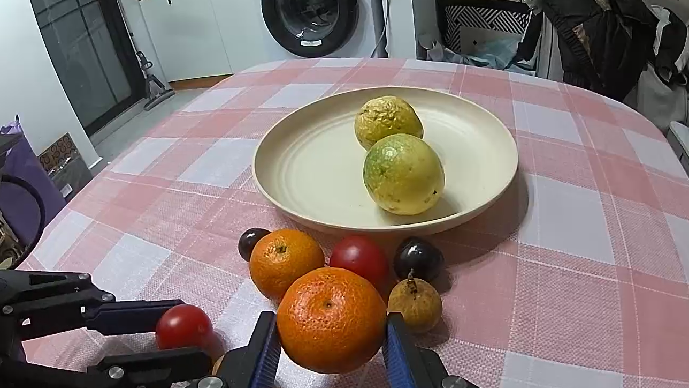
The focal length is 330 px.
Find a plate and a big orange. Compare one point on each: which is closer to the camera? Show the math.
Plate: pixel (307, 163), depth ≈ 26.0 cm
Big orange: pixel (331, 315), depth ≈ 10.0 cm
Compare the depths: 10.0 < 26.0
Closer: big orange
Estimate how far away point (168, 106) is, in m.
2.114
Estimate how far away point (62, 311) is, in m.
0.131
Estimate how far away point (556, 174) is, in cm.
20.8
